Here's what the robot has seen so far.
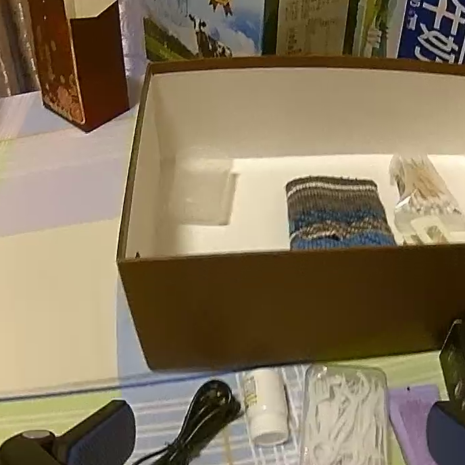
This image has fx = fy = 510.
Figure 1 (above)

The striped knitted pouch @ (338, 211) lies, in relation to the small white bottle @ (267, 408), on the right side of it in the image.
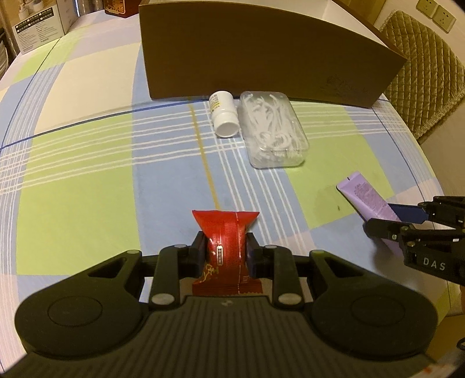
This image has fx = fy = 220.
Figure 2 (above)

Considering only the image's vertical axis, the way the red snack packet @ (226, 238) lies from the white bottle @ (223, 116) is down.
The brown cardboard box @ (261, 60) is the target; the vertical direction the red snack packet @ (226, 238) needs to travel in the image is up.
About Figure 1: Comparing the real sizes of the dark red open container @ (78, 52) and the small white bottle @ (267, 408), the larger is the dark red open container.
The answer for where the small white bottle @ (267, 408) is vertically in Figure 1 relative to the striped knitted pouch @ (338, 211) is down.
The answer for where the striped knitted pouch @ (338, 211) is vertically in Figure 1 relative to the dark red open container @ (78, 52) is down.
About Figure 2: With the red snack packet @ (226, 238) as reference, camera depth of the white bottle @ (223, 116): farther.
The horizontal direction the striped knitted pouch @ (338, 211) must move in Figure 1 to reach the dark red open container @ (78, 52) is left.
